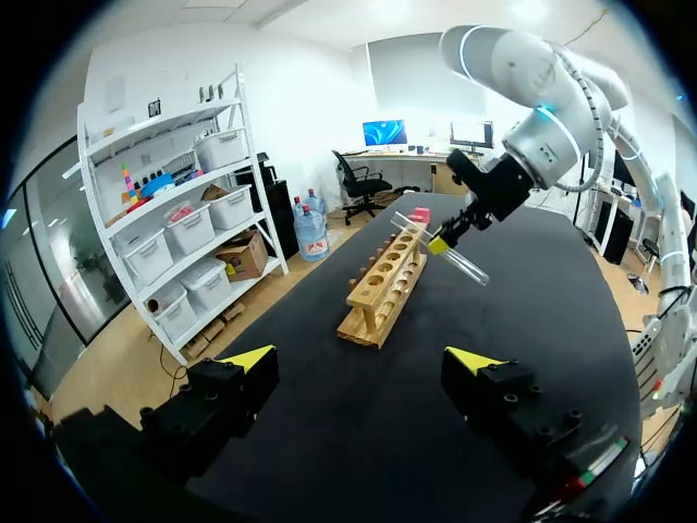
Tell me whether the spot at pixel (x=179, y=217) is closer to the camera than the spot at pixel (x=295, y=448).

No.

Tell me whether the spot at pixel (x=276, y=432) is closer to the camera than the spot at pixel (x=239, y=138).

Yes.

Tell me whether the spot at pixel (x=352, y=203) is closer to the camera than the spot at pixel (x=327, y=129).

No.

